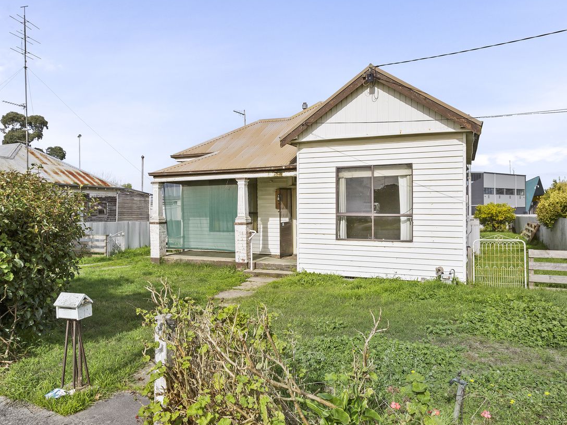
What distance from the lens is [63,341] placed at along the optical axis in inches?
203

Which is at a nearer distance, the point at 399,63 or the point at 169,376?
the point at 169,376

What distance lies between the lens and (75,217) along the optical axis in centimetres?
535

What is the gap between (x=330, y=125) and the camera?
9.65 meters

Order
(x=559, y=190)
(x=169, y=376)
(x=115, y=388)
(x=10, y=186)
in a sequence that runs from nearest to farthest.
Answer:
1. (x=169, y=376)
2. (x=115, y=388)
3. (x=10, y=186)
4. (x=559, y=190)

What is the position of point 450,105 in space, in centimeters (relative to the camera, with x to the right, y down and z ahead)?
(342, -221, 853)

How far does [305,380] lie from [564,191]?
59.9 ft

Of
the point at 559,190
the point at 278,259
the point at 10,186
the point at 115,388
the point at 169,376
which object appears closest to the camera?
the point at 169,376

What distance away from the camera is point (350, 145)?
31.3 feet

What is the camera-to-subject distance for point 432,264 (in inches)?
350

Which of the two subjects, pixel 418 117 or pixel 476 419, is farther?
pixel 418 117

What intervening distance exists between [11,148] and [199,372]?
85.7ft

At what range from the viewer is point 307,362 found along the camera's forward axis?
164 inches

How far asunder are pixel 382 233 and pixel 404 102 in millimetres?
2920

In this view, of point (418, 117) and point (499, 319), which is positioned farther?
point (418, 117)

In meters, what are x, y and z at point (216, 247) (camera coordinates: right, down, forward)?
(-2.12, 1.06, 12.48)

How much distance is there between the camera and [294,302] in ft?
24.2

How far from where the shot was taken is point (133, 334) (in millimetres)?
5547

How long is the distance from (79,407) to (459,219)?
25.2 feet

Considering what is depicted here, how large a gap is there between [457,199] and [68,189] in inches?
291

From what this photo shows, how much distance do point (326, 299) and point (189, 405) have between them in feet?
16.3

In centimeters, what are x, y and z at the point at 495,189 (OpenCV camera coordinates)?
(2116, -232, 4195)

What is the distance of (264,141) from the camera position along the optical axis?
13594mm
